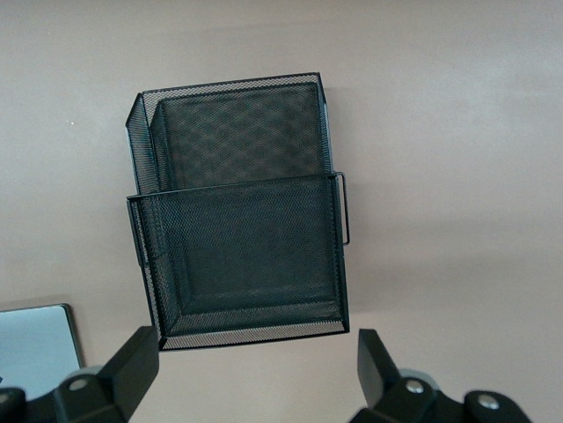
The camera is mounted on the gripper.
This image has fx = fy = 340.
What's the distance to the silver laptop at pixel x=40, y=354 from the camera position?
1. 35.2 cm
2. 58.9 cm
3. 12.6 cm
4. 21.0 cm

2

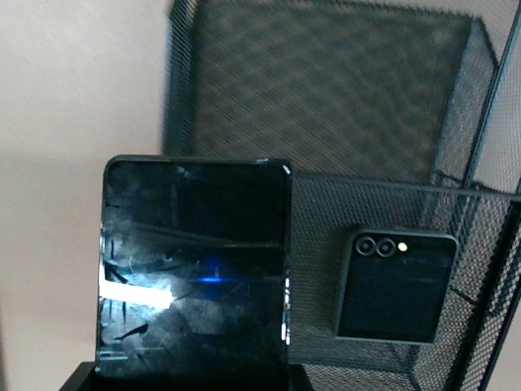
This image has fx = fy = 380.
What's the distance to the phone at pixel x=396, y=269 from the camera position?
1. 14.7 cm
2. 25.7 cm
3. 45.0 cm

2

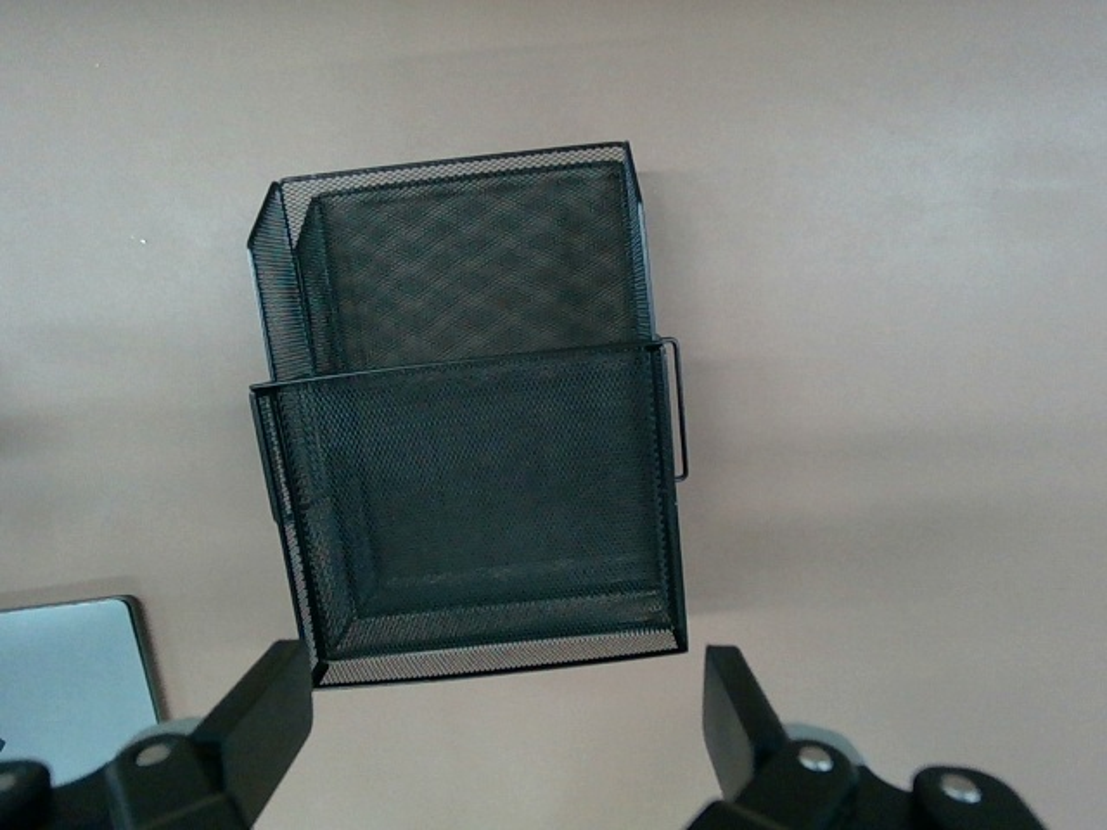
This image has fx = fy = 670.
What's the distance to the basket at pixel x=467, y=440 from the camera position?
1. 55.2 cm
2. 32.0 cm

1

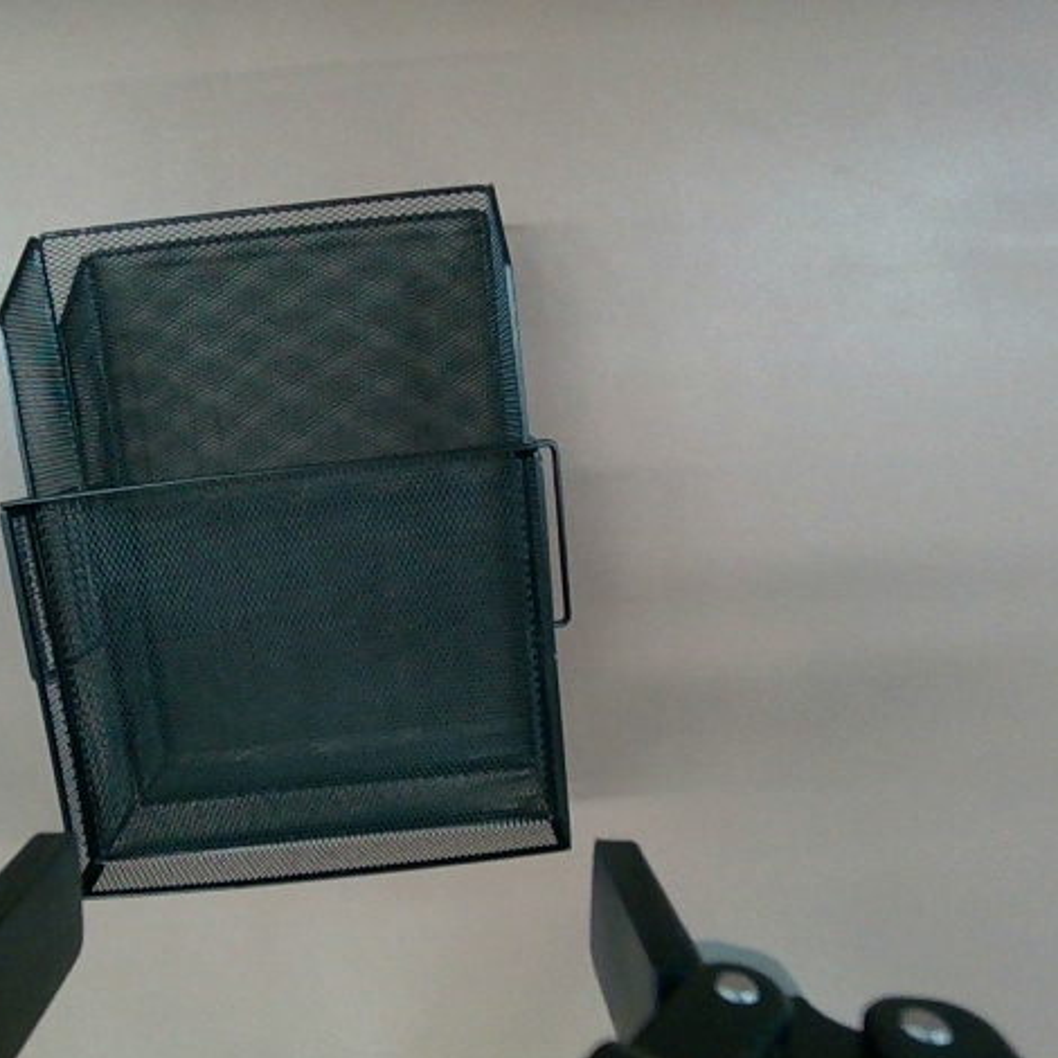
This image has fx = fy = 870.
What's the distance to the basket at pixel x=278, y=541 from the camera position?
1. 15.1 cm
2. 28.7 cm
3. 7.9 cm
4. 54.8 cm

4

